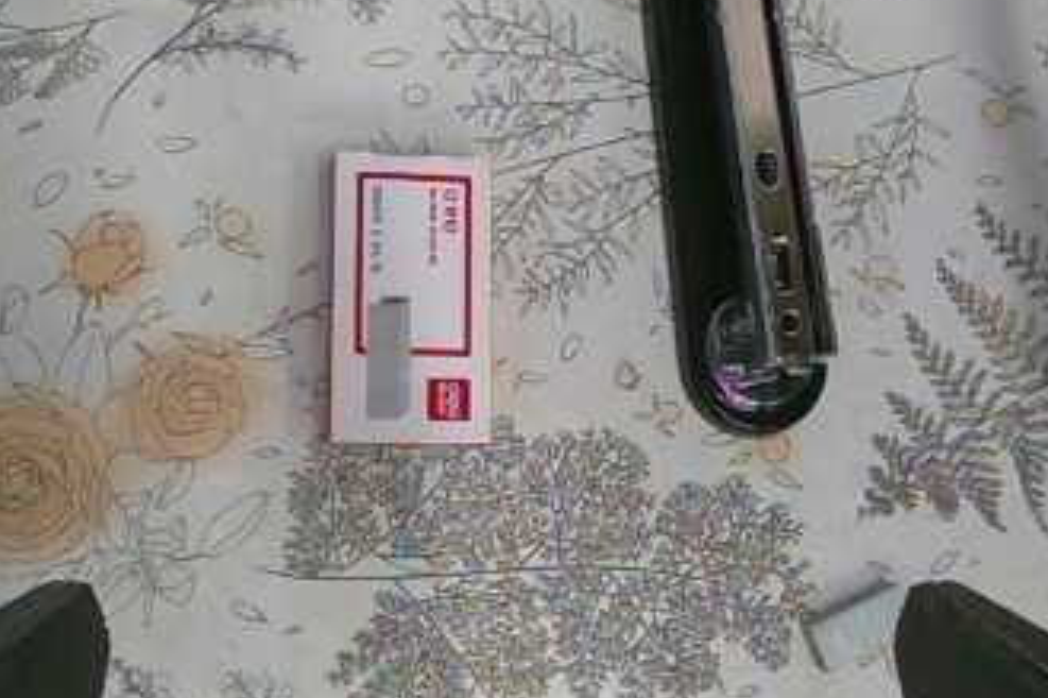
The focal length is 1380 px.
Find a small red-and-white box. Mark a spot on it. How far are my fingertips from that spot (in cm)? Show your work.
Where the fingertips would meet: at (508, 595), depth ≈ 14.9 cm
Small red-and-white box: at (415, 262), depth ≈ 31.8 cm
Ahead = object depth - fingertip depth = 31.8 - 14.9 = 16.9 cm
Right of the fingertips ≈ -2.4 cm
Down from the fingertips ≈ -5.6 cm
Total distance = √(ahead² + right² + down²) = √(16.9² + (-2.4)² + (-5.6)²) = 18.0 cm
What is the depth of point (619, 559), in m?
0.337
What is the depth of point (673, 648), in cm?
33.8
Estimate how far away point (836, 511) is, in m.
0.349
